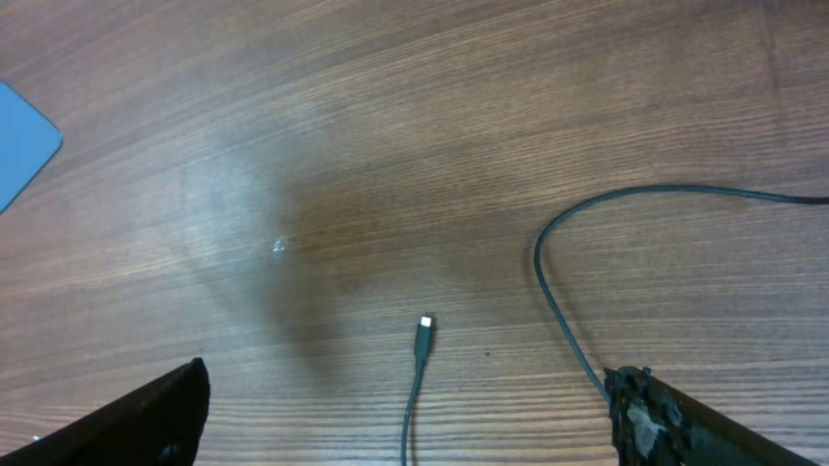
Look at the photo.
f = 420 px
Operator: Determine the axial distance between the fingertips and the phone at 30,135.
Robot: 11.0 centimetres
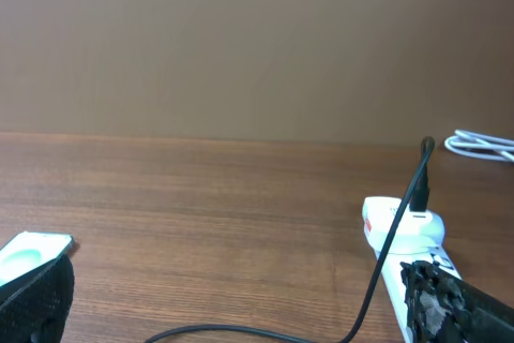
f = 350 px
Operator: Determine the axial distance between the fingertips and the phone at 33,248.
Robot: 21.8 centimetres
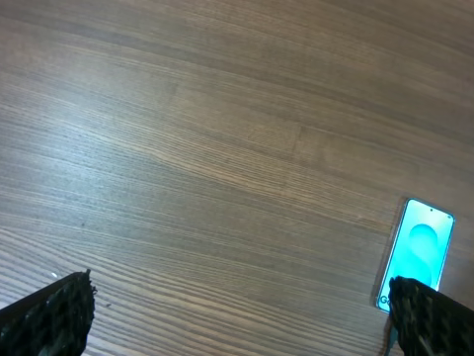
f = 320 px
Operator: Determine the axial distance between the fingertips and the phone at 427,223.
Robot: 27.4 centimetres
